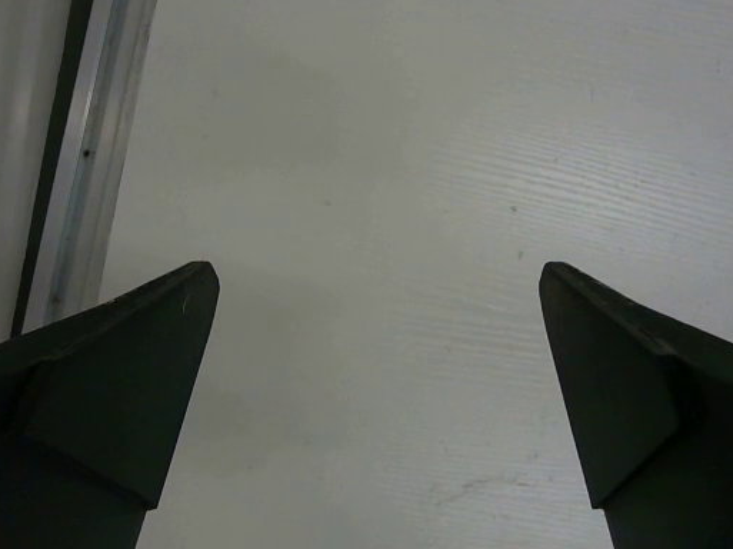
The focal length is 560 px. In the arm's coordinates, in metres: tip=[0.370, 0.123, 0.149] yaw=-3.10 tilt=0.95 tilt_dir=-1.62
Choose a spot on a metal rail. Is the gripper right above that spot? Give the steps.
Metal rail: pixel (112, 77)
Spot straight below the gripper: (351, 264)
Gap right in the picture ≈ -0.130 m
Gap up in the picture ≈ 0.101 m
Picture right, in the arm's axes = (cos(yaw), sin(yaw)) = (cos(-3.10), sin(-3.10)) = (-0.999, -0.042)
Picture up, in the arm's axes = (-sin(yaw), cos(yaw)) = (0.042, -0.999)
Move = gap right × picture right + gap up × picture up = -0.130 × (-0.999, -0.042) + 0.101 × (0.042, -0.999) = (0.134, -0.095) m
Goal = tip + move = (0.370, 0.123) + (0.134, -0.095) = (0.504, 0.028) m
Distance to move = √(0.134² + (-0.095)²) = 0.164 m
Lined up (within 0.02 m)? 0.164 ≥ 0.02, so no
